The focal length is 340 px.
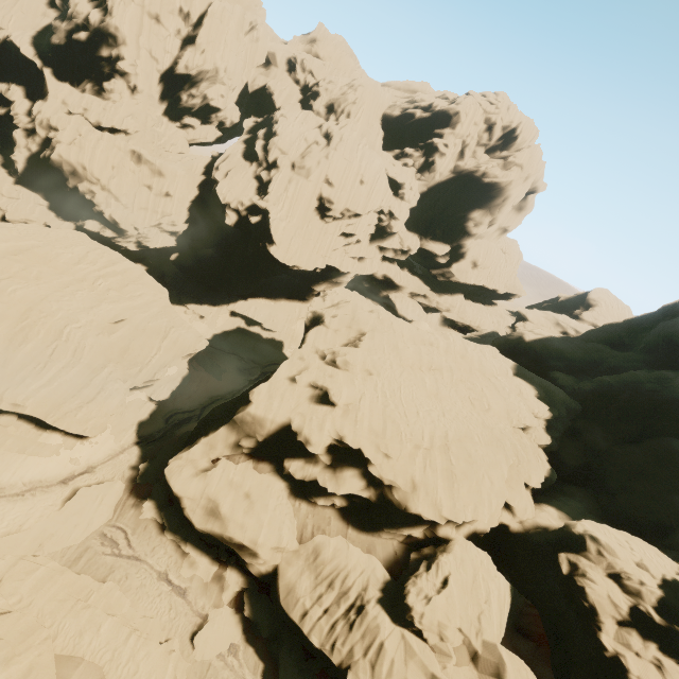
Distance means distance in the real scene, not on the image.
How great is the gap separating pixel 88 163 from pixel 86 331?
31147mm

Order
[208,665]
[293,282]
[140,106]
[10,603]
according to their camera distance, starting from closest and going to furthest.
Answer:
[10,603]
[208,665]
[140,106]
[293,282]

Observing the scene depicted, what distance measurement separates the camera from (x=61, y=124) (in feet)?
149

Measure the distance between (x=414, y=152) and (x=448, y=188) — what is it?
1179 cm

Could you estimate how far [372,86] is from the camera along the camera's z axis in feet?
200

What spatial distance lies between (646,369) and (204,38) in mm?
69085

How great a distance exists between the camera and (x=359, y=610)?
19.5m

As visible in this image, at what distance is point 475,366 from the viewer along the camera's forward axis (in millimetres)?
35656

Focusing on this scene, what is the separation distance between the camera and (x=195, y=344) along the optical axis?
4281 centimetres

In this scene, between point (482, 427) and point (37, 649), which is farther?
point (482, 427)

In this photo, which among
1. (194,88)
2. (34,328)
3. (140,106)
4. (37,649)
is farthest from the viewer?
(194,88)

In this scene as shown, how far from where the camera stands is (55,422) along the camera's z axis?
26.4m

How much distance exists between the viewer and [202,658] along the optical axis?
763 inches

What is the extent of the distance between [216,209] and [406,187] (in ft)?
113

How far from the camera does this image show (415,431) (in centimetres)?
2520

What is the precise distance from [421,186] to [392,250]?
1446 cm

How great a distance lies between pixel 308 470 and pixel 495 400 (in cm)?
1824

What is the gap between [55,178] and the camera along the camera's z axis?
48.3 m

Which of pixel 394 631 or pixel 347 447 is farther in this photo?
pixel 347 447

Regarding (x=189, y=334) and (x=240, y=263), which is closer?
(x=189, y=334)

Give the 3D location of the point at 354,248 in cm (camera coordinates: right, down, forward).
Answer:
(296, -1747, 6538)

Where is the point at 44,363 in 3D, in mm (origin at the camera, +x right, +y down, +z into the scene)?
(-23906, 1931, 27469)

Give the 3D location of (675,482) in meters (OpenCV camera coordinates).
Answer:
(26.24, 11.15, 26.53)
